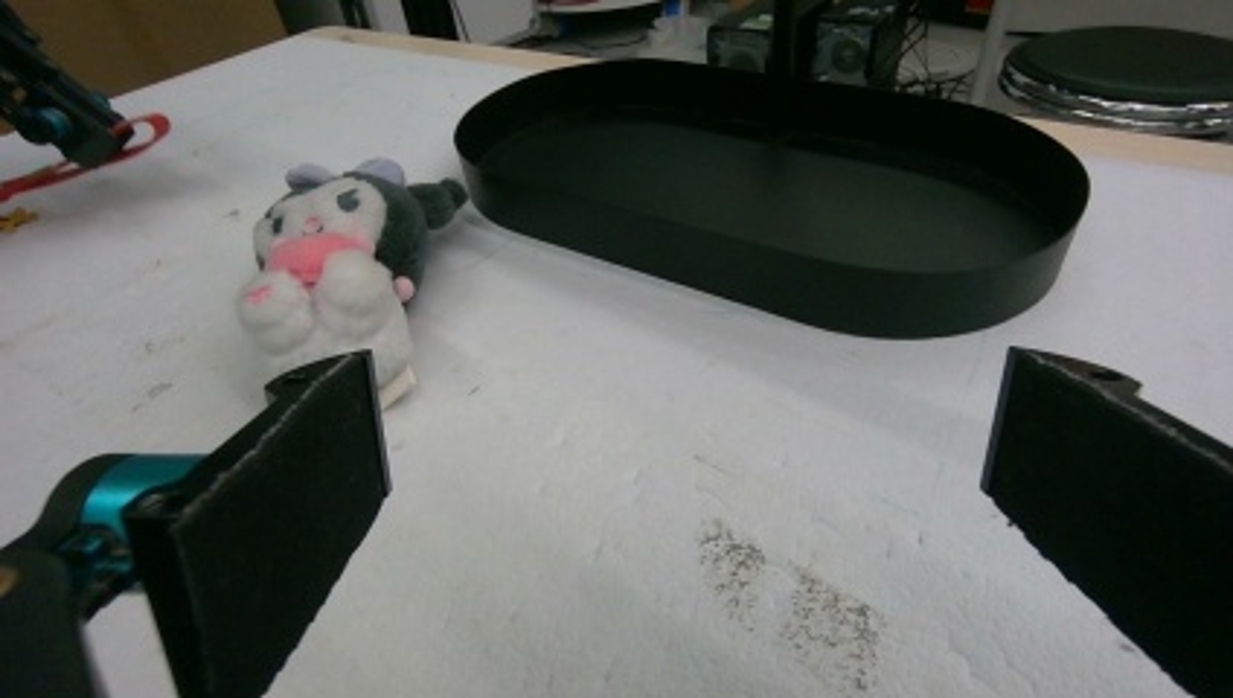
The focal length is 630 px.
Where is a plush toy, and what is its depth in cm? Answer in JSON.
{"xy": [341, 237], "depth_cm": 21.6}
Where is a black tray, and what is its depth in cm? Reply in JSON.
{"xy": [862, 210], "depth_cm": 29.0}
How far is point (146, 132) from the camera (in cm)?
46.3
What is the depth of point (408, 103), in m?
0.455
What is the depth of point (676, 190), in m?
0.321
